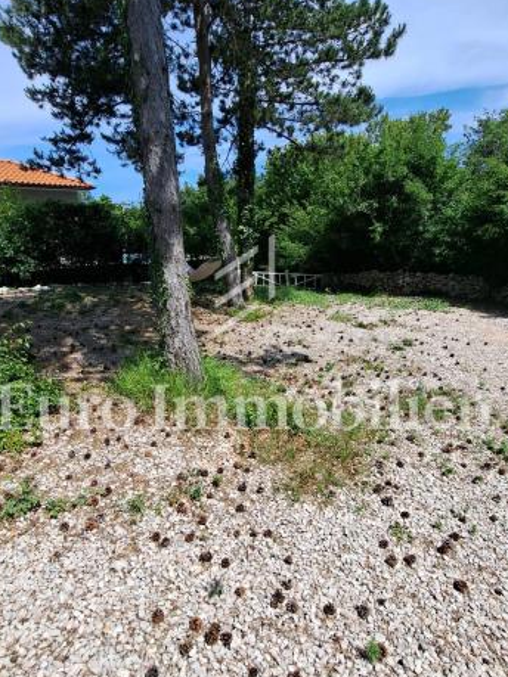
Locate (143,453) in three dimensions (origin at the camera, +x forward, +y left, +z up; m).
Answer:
(4.14, 1.07, -1.11)

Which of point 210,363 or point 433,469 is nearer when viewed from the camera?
point 433,469

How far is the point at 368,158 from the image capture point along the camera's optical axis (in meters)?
13.1

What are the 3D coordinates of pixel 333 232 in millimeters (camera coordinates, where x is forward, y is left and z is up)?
(14421, -2641, 3573)

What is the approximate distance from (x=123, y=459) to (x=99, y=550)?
1106mm

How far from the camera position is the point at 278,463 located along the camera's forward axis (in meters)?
4.09

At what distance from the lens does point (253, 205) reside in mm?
13988

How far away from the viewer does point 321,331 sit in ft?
29.7

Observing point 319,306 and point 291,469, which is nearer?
point 291,469

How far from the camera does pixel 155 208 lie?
517cm

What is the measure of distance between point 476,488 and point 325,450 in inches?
52.4

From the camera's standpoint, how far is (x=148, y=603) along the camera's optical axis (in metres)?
2.60

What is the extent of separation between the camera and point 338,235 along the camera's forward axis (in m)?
14.3

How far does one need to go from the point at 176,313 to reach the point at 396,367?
3543 millimetres

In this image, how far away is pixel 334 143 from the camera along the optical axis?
10.5m

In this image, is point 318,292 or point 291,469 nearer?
point 291,469

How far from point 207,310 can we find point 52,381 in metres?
5.97

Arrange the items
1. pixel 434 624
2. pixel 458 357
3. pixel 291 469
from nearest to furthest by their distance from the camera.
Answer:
pixel 434 624, pixel 291 469, pixel 458 357

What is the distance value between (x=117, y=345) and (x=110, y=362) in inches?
28.4

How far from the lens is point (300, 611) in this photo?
2.58 metres

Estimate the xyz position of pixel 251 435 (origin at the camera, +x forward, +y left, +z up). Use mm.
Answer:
(4572, 27, -1034)

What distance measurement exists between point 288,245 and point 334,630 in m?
14.0

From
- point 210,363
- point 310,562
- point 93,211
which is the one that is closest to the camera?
point 310,562
